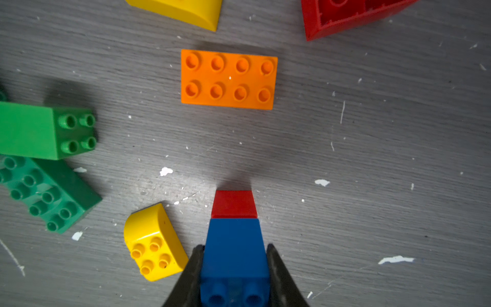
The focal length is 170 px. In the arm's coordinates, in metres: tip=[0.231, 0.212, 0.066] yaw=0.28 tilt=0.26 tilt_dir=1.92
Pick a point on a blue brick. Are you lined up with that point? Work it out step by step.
Blue brick: at (235, 263)
Spot straight below the gripper: (237, 253)
Error right in the image ≈ -0.001 m
Error up in the image ≈ 0.005 m (measured parallel to the ground, though from here the point appears below the landing spot)
Image right, in the arm's axes = (cos(yaw), sin(yaw)) = (cos(0.28), sin(0.28)) = (0.961, 0.276)
Image up, in the arm's axes = (-sin(yaw), cos(yaw)) = (-0.276, 0.961)
Move = error right × image right + error up × image up = -0.001 × (0.961, 0.276) + 0.005 × (-0.276, 0.961) = (-0.002, 0.005) m
New position = tip + move = (0.231, 0.212) + (-0.002, 0.005) = (0.229, 0.217) m
Length of the move = √((-0.002)² + 0.005²) = 0.005 m
Lined up (within 0.02 m)? 0.005 < 0.02, so yes
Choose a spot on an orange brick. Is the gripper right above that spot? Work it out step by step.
Orange brick: at (229, 78)
Spot straight below the gripper: (237, 253)
Error right in the image ≈ -0.006 m
Error up in the image ≈ 0.090 m
Image right, in the arm's axes = (cos(yaw), sin(yaw)) = (cos(0.28), sin(0.28)) = (0.961, 0.276)
Image up, in the arm's axes = (-sin(yaw), cos(yaw)) = (-0.276, 0.961)
Move = error right × image right + error up × image up = -0.006 × (0.961, 0.276) + 0.090 × (-0.276, 0.961) = (-0.031, 0.085) m
New position = tip + move = (0.231, 0.212) + (-0.031, 0.085) = (0.200, 0.297) m
Length of the move = √((-0.031)² + 0.085²) = 0.090 m
Lined up (within 0.02 m)? 0.090 ≥ 0.02, so no
